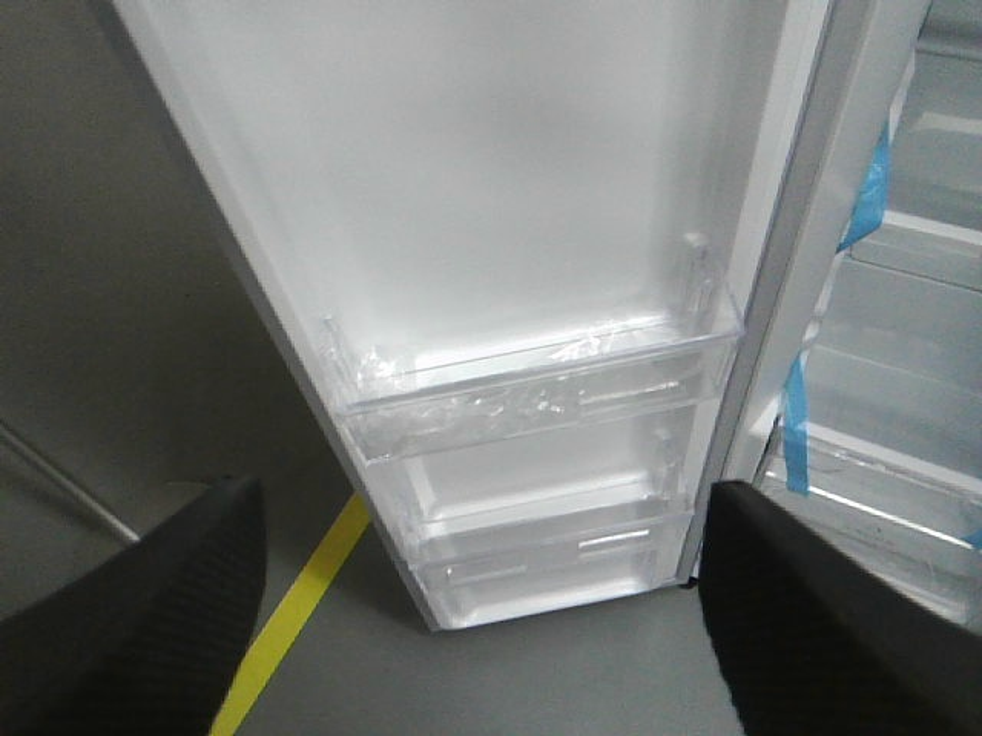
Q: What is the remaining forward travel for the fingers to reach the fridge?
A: 15.6 in
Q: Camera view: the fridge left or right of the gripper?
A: right
